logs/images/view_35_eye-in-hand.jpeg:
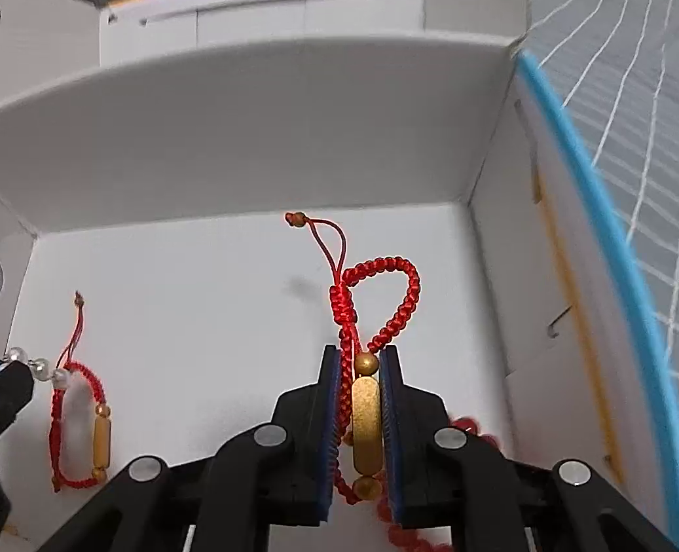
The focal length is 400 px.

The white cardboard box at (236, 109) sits 0.177 m from the camera.
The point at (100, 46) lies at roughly 0.327 m from the camera.
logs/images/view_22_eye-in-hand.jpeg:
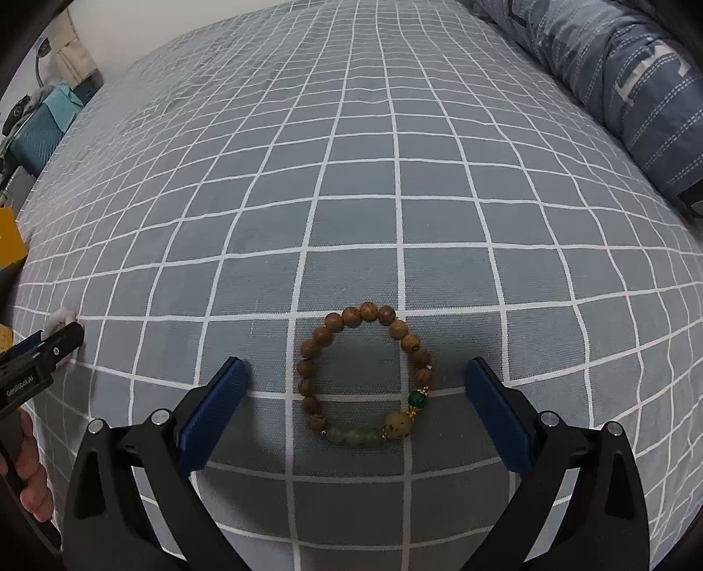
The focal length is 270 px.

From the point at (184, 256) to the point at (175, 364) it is 0.068 m.
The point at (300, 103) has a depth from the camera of 0.227 m.
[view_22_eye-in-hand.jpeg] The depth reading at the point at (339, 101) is 0.224 m.
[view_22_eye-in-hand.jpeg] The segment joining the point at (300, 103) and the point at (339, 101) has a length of 0.040 m.
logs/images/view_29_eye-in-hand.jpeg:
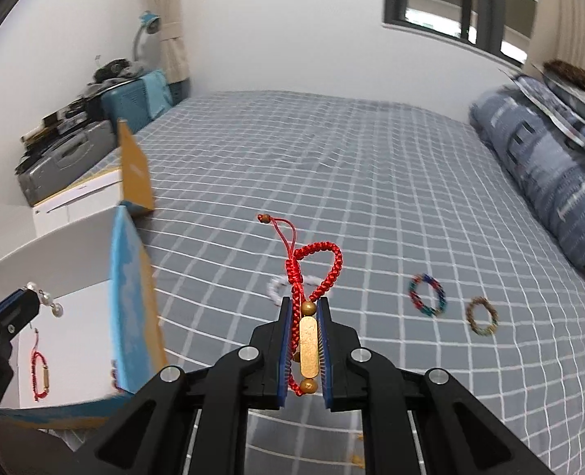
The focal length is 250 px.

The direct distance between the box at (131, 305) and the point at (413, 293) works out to 0.342 m.
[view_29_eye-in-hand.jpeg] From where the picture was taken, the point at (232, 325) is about 0.282 m away.
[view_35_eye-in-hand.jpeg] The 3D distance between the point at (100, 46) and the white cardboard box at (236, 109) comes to 0.306 m.
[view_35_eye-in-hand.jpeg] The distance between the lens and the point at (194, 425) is 0.190 m.
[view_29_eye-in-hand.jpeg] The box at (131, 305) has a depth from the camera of 0.208 m.
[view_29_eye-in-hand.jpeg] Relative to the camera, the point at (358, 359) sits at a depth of 0.069 m.
